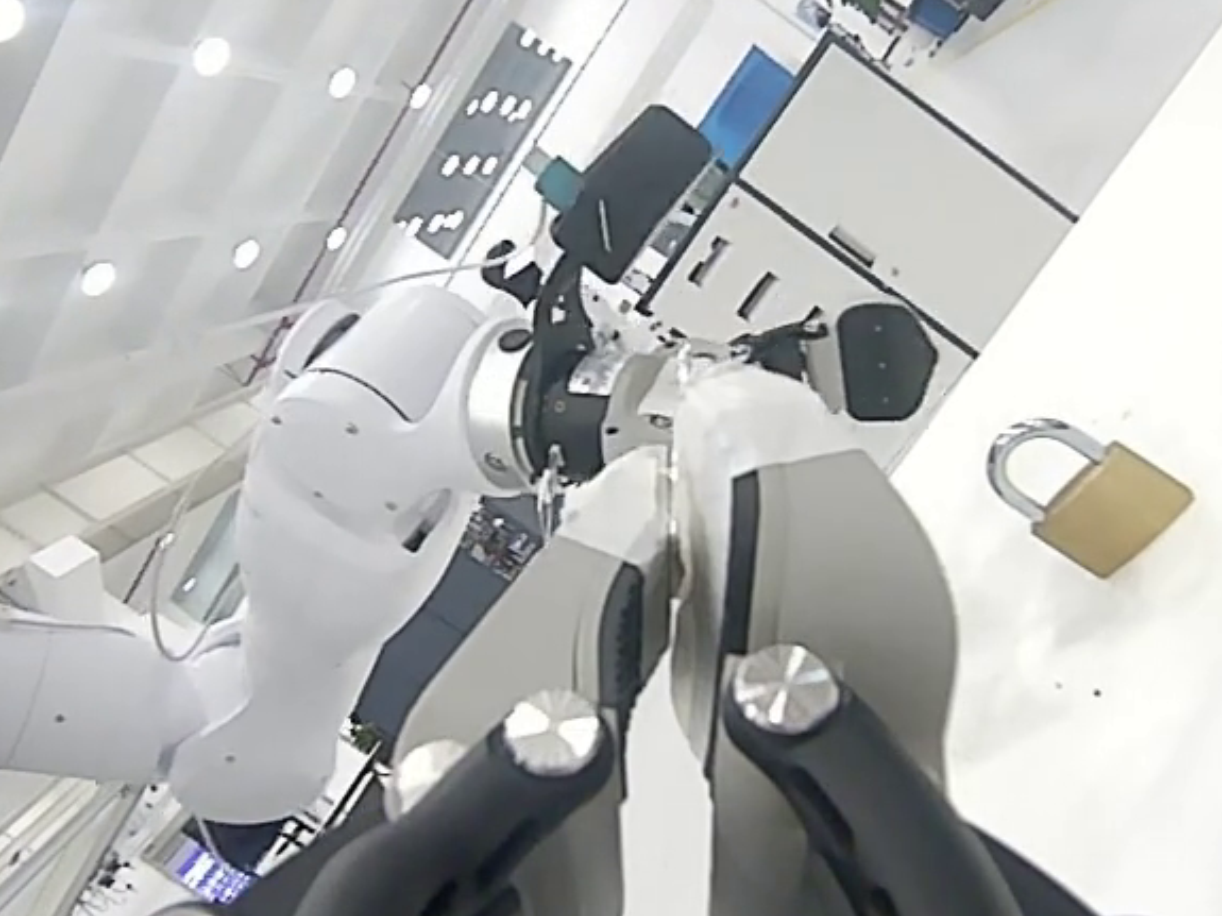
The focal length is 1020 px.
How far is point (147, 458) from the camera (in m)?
6.518
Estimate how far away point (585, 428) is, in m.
0.412
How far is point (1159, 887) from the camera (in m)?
0.260
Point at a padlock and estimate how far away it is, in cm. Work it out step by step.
Position in the image: (1121, 500)
Opposite edges: (1044, 540), (1111, 444)
Apparent size = √((1111 − 1044)² + (540 − 444)²) = 117 px
True size ≈ 4.2 cm
Depth = focal length × true size ÷ apparent size = 1020 × 4.2 ÷ 117 = 36.6 cm
